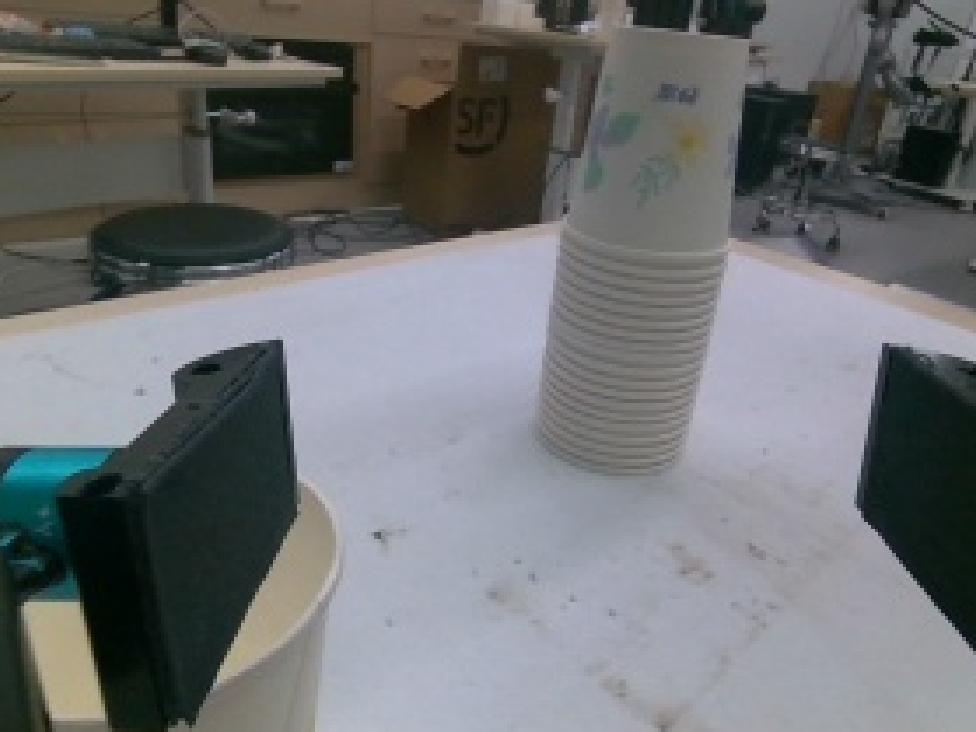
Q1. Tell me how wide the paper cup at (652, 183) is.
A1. 5.6 cm

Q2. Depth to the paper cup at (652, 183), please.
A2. 28.6 cm

